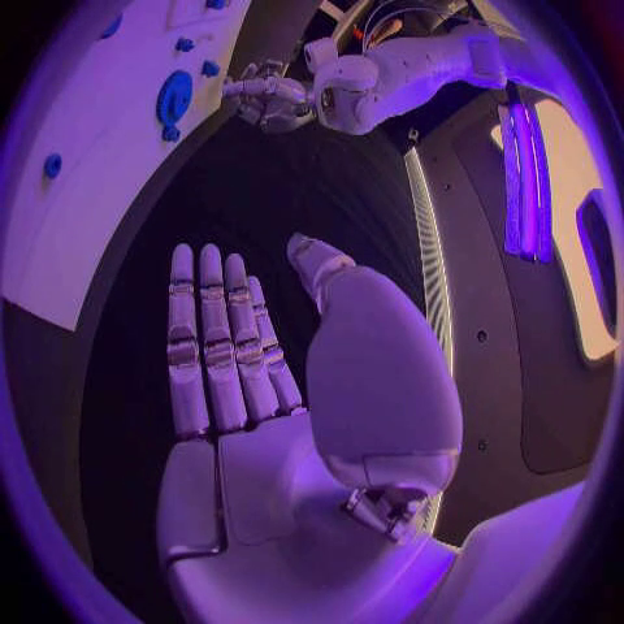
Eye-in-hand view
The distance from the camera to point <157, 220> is 209 mm.
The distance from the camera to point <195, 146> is 244 mm.
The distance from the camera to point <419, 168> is 1877 mm.
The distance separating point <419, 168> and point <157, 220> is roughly 2880 mm.
